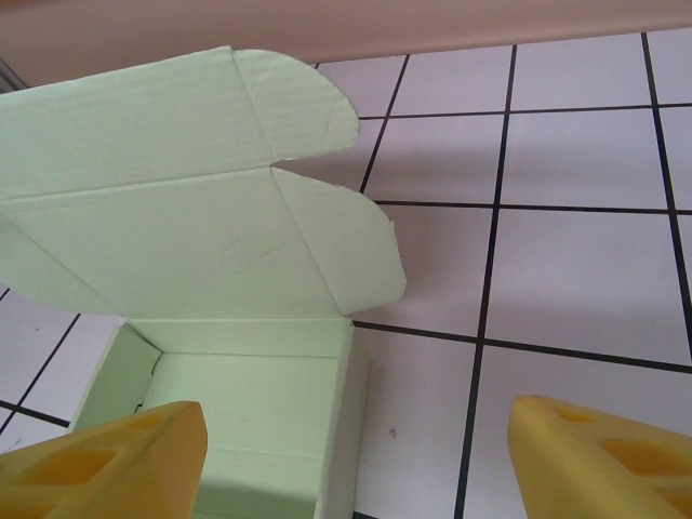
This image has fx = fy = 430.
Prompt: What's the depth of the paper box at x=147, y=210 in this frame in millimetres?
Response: 172

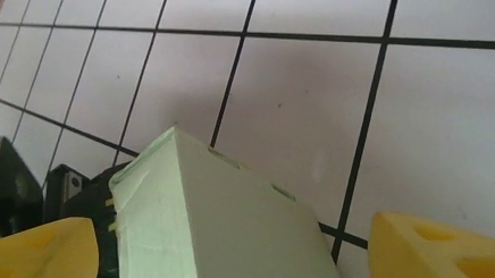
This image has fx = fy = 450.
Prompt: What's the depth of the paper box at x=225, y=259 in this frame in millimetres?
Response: 146

